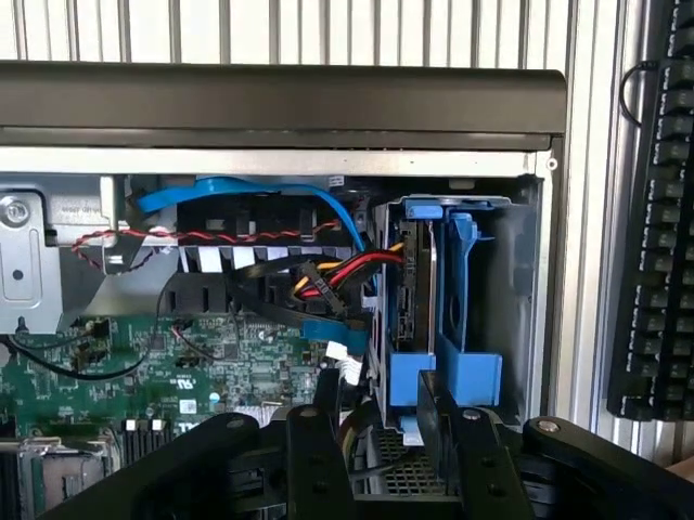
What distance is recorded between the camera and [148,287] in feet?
1.15

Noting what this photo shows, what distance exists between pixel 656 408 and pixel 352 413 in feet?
0.87

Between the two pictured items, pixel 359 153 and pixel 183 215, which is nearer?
pixel 359 153

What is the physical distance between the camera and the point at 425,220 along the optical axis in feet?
0.68

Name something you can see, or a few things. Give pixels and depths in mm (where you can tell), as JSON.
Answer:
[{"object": "keyboard", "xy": [663, 217], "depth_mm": 329}, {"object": "disk", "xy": [418, 284], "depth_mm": 208}, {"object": "blue data cable", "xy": [222, 186]}]

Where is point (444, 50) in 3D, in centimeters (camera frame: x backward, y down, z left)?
(-35.0, -17.7, -8.0)

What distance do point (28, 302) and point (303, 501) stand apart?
0.857 ft

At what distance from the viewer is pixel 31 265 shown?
0.828ft

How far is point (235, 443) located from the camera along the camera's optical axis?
0.09 meters

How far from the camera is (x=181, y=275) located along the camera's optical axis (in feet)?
0.86

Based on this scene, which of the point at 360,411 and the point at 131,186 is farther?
the point at 360,411

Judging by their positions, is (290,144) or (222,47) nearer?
(290,144)

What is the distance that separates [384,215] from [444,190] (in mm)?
31

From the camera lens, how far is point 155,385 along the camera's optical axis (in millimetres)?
347

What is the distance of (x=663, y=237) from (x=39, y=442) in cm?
52.5

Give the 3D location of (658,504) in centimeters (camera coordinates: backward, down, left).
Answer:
(-7.4, 4.2, -5.5)

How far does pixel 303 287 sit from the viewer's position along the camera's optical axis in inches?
6.83

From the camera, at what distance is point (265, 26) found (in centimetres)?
34.3
